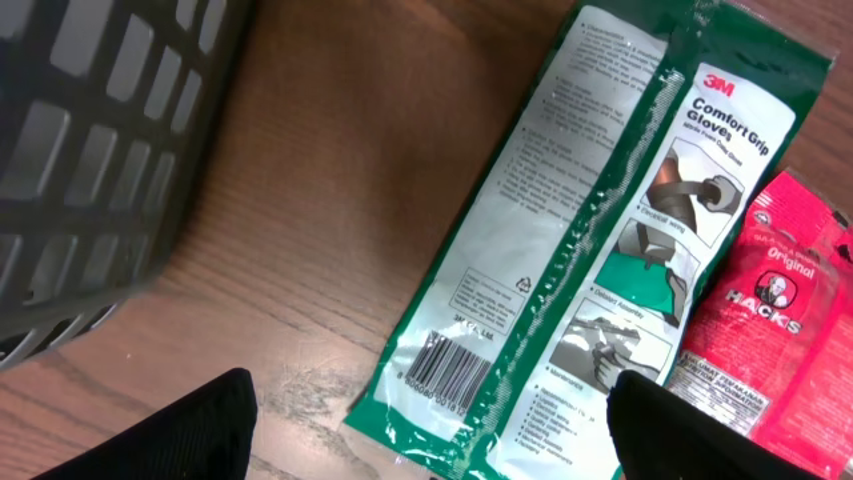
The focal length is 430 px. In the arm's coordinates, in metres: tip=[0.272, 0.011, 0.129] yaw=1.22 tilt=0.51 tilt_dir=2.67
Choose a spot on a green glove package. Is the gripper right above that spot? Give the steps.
Green glove package: at (673, 95)
Going straight down, the gripper lands at: (410, 316)
Gap right in the picture ~ 0.136 m
Gap up in the picture ~ 0.118 m
Picture right, in the arm's axes = (cos(yaw), sin(yaw)) = (cos(1.22), sin(1.22)) = (0.344, 0.939)
Picture up, in the arm's axes = (-sin(yaw), cos(yaw)) = (-0.939, 0.344)
Move = gap right * picture right + gap up * picture up = 0.136 * (0.344, 0.939) + 0.118 * (-0.939, 0.344) = (-0.064, 0.168) m
Target = tip + move = (0.272, 0.011) + (-0.064, 0.168) = (0.208, 0.179) m
Distance to move = sqrt((-0.064)**2 + 0.168**2) = 0.180 m
Lined up (within 0.02 m)? 0.180 >= 0.02, so no
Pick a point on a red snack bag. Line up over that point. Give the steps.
Red snack bag: at (763, 374)
Going straight down, the gripper lands at: (410, 316)
Gap right in the picture ~ 0.172 m
Gap up in the picture ~ -0.024 m
Picture right, in the arm's axes = (cos(yaw), sin(yaw)) = (cos(1.22), sin(1.22)) = (0.344, 0.939)
Picture up, in the arm's axes = (-sin(yaw), cos(yaw)) = (-0.939, 0.344)
Move = gap right * picture right + gap up * picture up = 0.172 * (0.344, 0.939) + (-0.024) * (-0.939, 0.344) = (0.082, 0.153) m
Target = tip + move = (0.272, 0.011) + (0.082, 0.153) = (0.354, 0.164) m
Distance to move = sqrt(0.082**2 + 0.153**2) = 0.174 m
Lined up before moving (within 0.02 m)? 0.174 >= 0.02, so no
